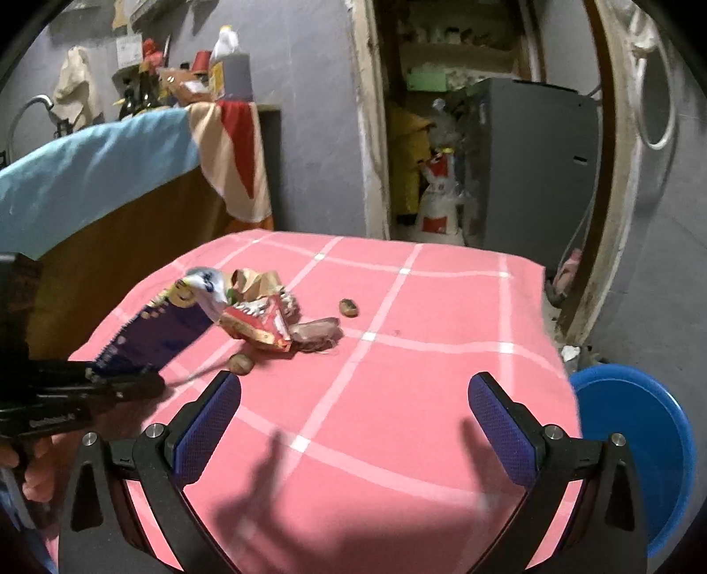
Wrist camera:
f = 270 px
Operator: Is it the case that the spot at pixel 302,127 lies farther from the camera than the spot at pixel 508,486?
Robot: Yep
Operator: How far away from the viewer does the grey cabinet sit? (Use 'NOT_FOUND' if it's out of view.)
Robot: 74 centimetres
